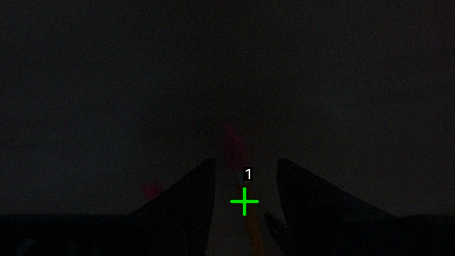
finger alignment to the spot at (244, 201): Left by 0.1 cm, down by 2.7 cm.
